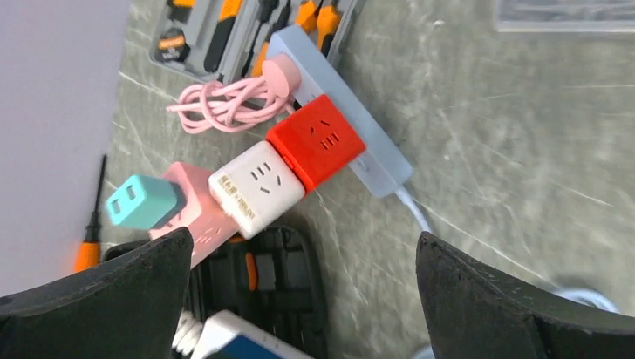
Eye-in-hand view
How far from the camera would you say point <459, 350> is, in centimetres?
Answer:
Around 9.9 centimetres
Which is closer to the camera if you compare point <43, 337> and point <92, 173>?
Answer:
Point <43, 337>
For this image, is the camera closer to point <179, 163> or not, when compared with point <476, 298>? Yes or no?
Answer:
No
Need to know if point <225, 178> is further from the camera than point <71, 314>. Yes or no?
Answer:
Yes
